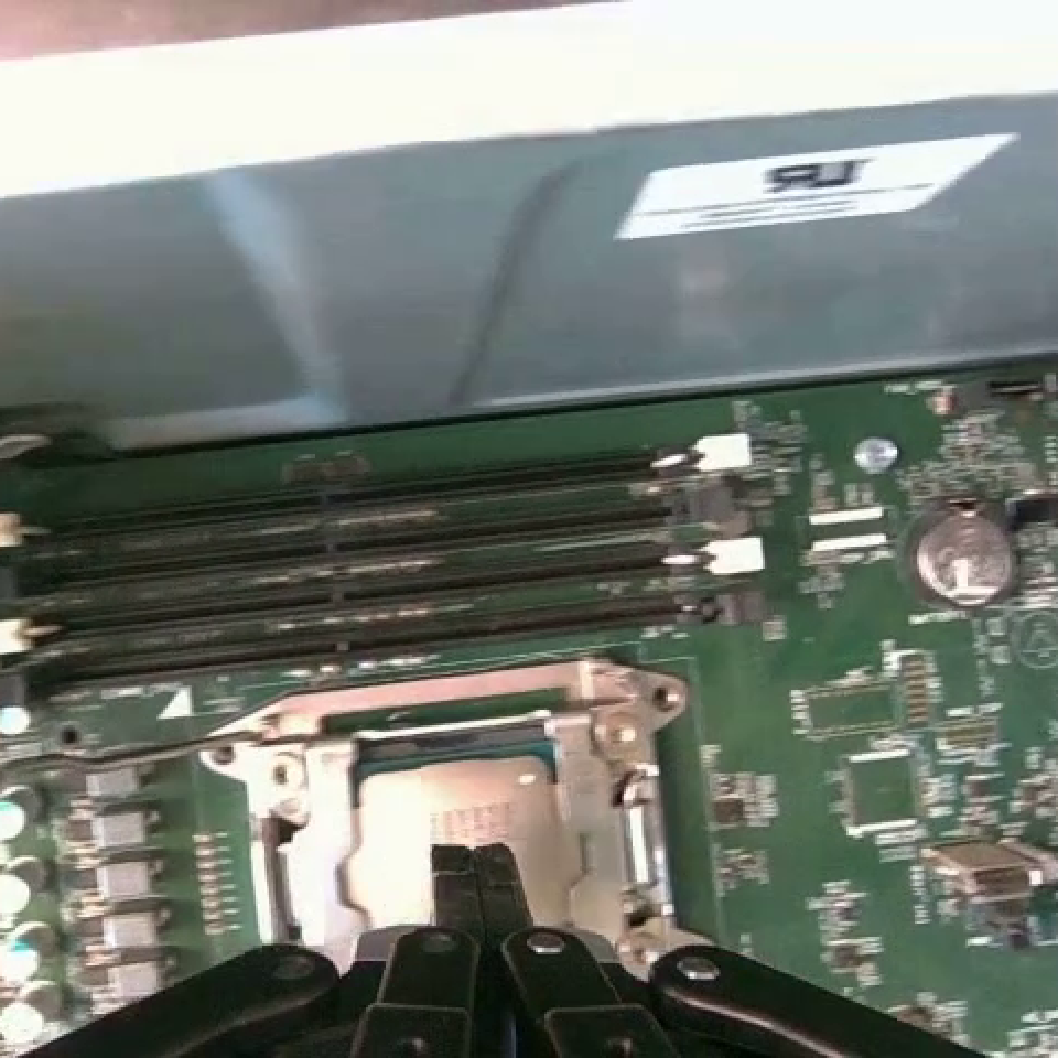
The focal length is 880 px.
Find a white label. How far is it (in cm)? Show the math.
Pixel: (858, 181)
Edge pixels: (632, 204), (968, 170)
Size in the image = √((968 − 632)² + (204 − 170)²) = 338 px
Physical size ≈ 3.1 cm
Distance from the camera = focal length × physical size / size in the image = 880 × 3.1 / 338 = 8.1 cm
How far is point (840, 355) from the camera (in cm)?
17.1
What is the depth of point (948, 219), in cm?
9.2
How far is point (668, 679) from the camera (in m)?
0.184
